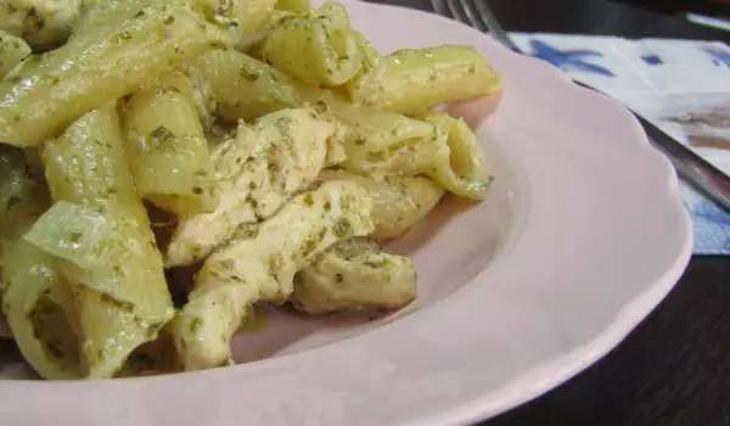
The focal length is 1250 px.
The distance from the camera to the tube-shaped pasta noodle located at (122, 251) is 8in.
